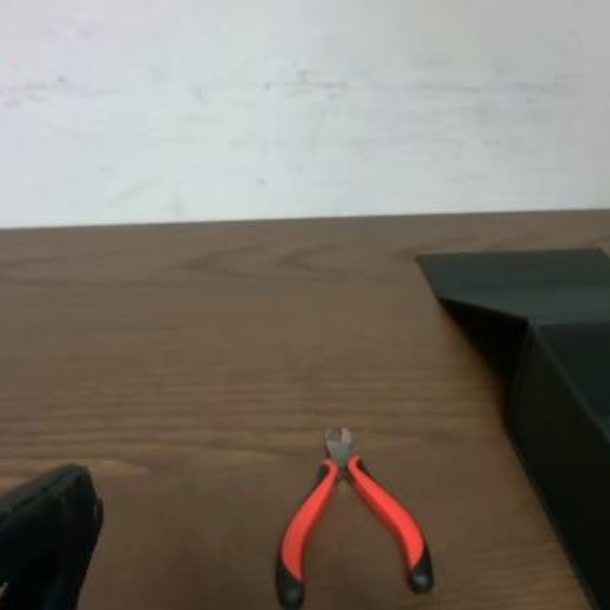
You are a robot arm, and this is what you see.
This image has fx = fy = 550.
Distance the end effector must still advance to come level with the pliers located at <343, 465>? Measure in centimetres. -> 17.2 centimetres
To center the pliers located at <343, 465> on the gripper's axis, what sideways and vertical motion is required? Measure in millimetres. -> left by 14 millimetres, then down by 148 millimetres
